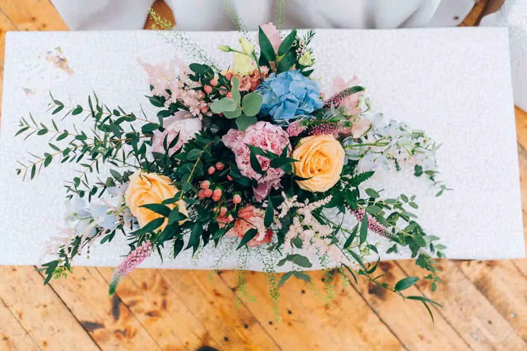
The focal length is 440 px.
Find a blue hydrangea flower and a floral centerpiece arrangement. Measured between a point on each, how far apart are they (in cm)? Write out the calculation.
Blue hydrangea flower: pixel (289, 96), depth ≈ 64.7 cm
Floral centerpiece arrangement: pixel (244, 168), depth ≈ 65.6 cm
Difference in the image plane ≈ 12.4 cm
Depth difference = 65.6 − 64.7 = 0.9 cm
Distance = √(difference in the image plane² + depth difference²) = √(12.4² + 0.9²) = 12.4 cm
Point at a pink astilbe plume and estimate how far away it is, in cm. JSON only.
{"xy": [175, 85], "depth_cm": 66.6}
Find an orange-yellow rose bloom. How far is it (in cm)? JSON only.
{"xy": [150, 195], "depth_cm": 62.4}
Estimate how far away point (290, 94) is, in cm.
64.8
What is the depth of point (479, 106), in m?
0.956
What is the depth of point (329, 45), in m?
0.955
